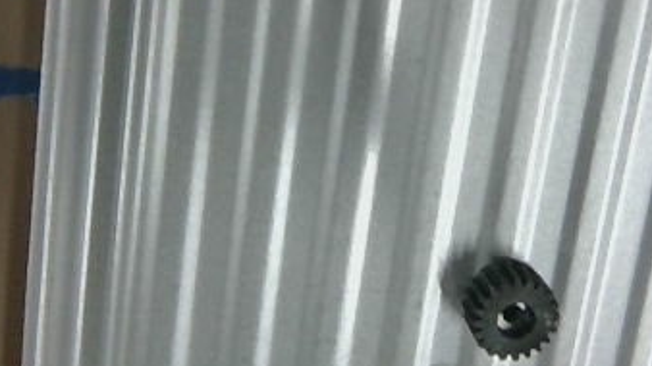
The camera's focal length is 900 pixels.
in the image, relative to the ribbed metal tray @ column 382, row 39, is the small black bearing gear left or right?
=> right
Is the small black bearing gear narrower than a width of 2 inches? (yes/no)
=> yes
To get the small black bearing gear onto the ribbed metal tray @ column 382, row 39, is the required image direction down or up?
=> up
